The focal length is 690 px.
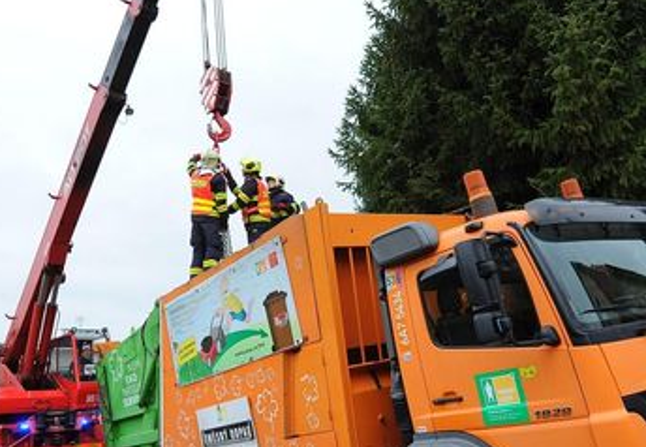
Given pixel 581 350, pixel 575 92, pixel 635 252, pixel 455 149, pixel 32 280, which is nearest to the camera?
pixel 581 350

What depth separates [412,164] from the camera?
27.0 ft

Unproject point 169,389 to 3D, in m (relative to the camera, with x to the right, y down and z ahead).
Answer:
(-1.48, 1.61, 6.50)

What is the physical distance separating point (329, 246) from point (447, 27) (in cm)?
393

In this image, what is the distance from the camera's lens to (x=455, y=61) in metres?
7.80

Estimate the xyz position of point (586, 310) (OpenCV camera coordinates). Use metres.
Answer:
(1.37, 0.46, 3.63)

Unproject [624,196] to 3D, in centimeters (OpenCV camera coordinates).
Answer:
(285, -24, 669)

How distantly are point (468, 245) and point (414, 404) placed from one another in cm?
109

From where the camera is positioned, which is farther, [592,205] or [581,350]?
[592,205]

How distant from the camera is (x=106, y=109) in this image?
28.9 feet

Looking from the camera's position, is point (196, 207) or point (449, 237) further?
point (196, 207)

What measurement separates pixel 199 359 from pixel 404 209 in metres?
3.53

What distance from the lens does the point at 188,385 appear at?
20.2 feet

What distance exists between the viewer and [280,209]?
7.77 meters

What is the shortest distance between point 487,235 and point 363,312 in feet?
4.02

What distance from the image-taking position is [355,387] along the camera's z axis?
179 inches

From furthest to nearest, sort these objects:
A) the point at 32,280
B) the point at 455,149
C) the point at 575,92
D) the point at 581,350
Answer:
the point at 32,280 → the point at 455,149 → the point at 575,92 → the point at 581,350

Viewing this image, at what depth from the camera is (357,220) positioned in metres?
4.97

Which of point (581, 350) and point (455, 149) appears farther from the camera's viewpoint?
point (455, 149)

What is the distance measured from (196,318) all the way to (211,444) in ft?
3.60

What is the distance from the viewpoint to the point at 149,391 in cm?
699

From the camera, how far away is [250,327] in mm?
5240

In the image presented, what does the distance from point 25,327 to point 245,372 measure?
661 centimetres
